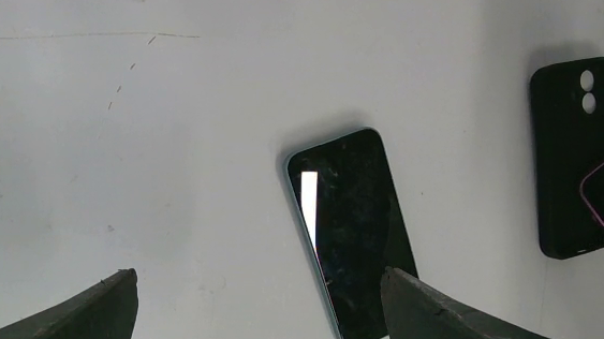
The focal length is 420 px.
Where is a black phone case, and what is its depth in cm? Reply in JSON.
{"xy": [566, 134], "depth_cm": 31.6}
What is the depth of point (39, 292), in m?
0.244
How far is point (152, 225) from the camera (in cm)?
25.7
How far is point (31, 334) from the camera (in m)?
0.087
